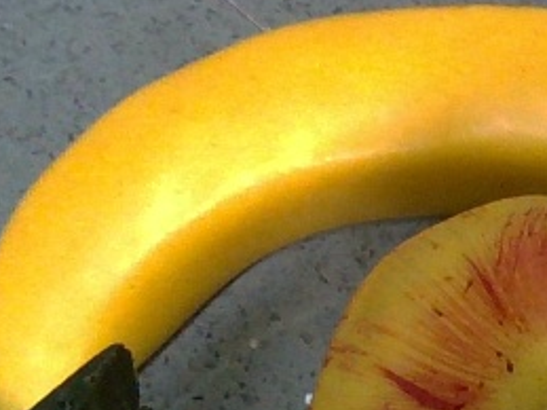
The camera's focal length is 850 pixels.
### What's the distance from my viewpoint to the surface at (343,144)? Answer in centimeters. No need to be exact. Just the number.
15

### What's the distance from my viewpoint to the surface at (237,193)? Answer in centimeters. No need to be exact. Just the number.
16

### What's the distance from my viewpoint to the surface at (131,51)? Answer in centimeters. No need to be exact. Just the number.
21

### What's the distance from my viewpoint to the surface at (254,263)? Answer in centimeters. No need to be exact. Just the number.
18

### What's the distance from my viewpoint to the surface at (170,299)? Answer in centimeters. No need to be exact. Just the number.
16

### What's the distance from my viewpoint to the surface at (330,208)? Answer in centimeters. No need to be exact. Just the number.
16

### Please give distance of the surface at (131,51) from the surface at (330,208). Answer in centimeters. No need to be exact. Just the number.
8

